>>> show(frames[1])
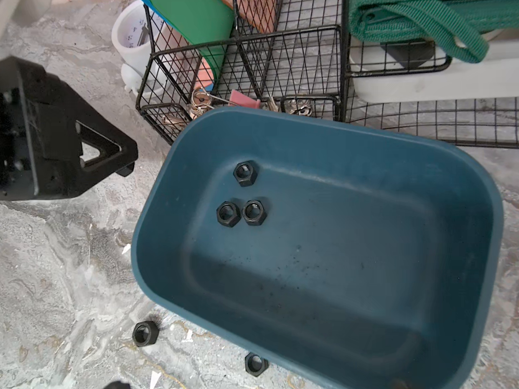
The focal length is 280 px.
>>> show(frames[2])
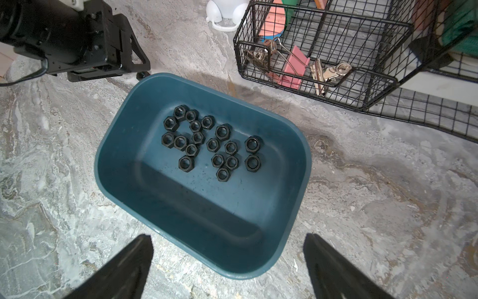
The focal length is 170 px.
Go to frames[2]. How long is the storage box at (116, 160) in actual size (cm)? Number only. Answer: 24.6
